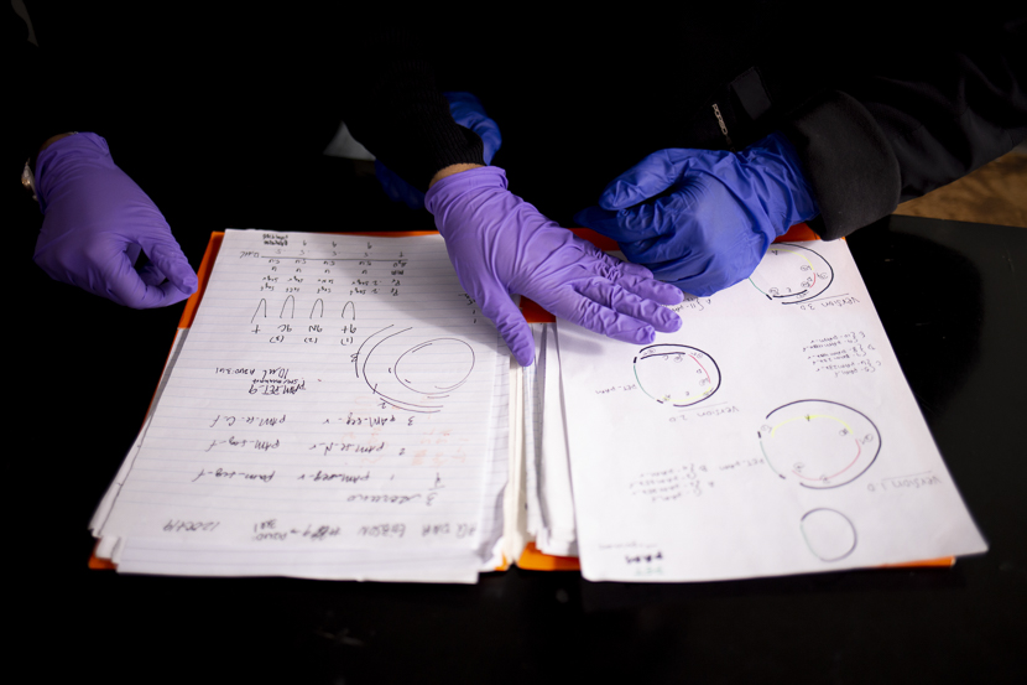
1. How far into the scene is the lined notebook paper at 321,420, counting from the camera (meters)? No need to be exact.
0.37 meters or so.
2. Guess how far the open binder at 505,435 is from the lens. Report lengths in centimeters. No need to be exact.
It's roughly 36 centimeters from the lens.
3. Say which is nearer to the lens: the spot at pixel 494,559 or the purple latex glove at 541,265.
The spot at pixel 494,559 is nearer.
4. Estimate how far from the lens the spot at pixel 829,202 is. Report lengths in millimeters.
It's 406 millimeters away.
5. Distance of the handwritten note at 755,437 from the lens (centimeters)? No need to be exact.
34 centimeters.
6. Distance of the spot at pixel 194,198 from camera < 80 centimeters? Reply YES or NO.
YES
